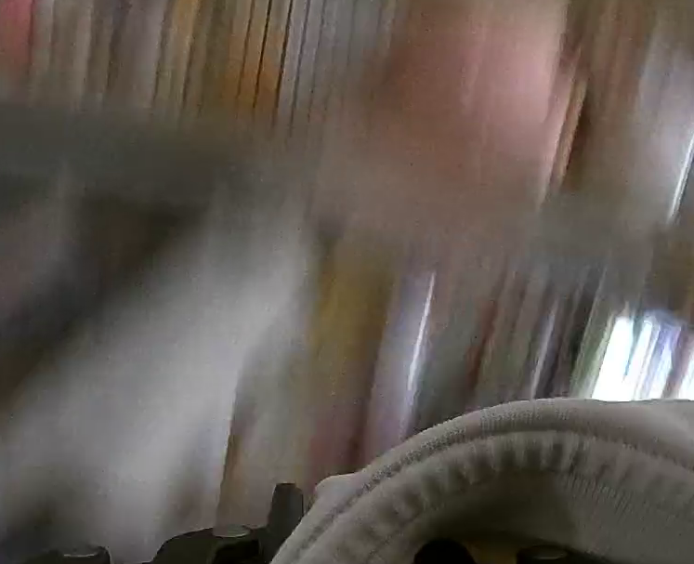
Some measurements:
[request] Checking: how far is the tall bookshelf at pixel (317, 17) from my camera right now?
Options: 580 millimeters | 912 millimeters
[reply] 580 millimeters
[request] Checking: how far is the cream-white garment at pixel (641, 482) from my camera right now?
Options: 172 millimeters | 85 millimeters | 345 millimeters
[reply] 85 millimeters
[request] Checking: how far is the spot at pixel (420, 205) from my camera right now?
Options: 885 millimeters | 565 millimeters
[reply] 565 millimeters
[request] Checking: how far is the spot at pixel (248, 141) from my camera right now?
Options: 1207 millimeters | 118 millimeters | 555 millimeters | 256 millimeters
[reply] 555 millimeters
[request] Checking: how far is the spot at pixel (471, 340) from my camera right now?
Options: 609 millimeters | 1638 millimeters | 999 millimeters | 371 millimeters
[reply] 609 millimeters
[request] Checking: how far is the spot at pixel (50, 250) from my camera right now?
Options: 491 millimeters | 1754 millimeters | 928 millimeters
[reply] 491 millimeters
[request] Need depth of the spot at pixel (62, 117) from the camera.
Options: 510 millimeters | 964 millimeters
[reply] 510 millimeters
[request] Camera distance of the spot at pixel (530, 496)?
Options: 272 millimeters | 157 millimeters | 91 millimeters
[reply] 91 millimeters
